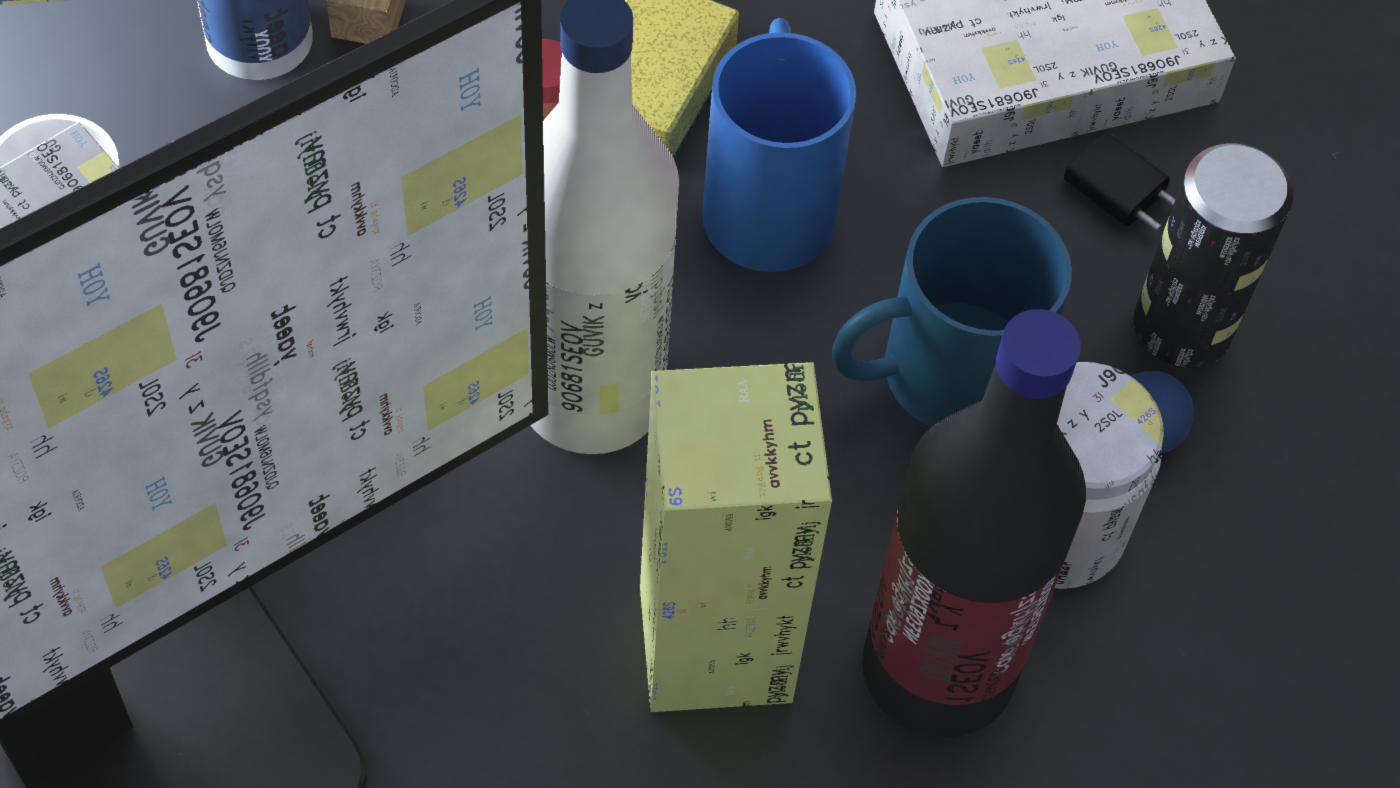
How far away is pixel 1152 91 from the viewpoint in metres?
1.345

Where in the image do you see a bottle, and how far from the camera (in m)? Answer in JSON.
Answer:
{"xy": [604, 239], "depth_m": 1.082}

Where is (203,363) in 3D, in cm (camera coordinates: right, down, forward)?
(-18.8, -1.2, 92.9)

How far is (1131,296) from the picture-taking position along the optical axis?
4.294 ft

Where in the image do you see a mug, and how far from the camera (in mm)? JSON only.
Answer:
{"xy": [770, 181], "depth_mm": 1235}

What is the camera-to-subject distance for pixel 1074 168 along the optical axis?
1.331 meters

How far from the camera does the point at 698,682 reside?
1.150m

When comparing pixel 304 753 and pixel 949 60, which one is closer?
pixel 304 753

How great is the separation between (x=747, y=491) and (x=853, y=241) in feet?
1.137

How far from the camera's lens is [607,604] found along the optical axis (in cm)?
120.4

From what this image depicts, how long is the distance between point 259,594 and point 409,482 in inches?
5.37

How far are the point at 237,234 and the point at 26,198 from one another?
0.228 meters

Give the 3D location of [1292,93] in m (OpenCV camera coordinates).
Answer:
(0.334, -0.169, 1.383)

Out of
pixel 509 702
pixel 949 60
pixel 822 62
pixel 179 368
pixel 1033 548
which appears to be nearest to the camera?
pixel 179 368

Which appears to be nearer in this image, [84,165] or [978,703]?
[84,165]

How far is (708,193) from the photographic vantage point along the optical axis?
4.224 ft

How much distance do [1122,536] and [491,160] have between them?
404 mm

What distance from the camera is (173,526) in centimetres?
100.9

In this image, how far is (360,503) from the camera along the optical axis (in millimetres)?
1094
